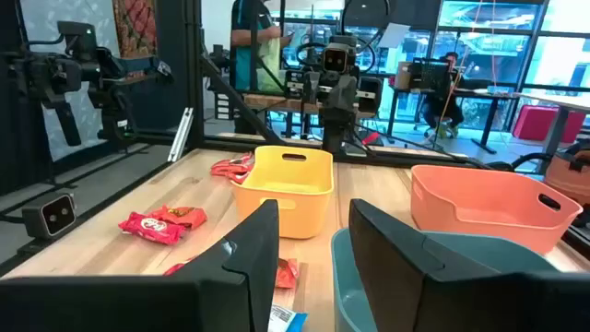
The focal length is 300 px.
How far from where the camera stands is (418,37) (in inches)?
145.04

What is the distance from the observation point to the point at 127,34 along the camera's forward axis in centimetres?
241.5

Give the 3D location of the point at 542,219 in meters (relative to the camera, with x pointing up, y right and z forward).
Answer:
(-0.086, 0.379, 0.450)

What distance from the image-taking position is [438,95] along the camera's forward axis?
11.744 feet

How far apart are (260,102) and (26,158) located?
1.616 m

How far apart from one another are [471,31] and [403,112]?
4.110 ft

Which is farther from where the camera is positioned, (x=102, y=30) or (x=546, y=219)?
(x=102, y=30)

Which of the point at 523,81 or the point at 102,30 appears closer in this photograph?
the point at 102,30

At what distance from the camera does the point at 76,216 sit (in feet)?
1.384

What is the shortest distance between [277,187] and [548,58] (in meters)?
4.610

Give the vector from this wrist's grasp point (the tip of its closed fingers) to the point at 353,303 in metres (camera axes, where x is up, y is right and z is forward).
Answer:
(-0.127, 0.052, 0.200)

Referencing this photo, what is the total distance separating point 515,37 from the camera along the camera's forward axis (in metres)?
3.608

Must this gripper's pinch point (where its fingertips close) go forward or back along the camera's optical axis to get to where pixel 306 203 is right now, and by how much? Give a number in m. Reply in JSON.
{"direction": "forward", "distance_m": 0.280}

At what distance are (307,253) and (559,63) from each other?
4.784 meters

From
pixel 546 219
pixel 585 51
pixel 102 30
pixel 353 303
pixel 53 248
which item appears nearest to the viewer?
pixel 353 303

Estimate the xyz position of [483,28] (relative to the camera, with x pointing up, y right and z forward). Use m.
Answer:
(1.648, 2.310, 3.603)

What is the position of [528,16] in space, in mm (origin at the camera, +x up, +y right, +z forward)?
(1763, 2812, 3541)

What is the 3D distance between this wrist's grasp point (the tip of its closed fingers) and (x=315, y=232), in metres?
0.318

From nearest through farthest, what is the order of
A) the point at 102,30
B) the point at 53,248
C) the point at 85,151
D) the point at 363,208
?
the point at 363,208 → the point at 53,248 → the point at 102,30 → the point at 85,151

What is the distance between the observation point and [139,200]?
49.0cm

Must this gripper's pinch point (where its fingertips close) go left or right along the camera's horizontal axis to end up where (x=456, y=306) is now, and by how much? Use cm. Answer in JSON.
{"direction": "right", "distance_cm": 1.8}

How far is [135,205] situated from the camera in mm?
473

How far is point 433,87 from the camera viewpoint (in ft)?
11.633

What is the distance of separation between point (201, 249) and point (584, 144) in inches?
125.24

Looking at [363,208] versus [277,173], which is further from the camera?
[277,173]

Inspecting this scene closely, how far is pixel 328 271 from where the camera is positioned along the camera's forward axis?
1.162 feet

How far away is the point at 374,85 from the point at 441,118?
351.9 centimetres
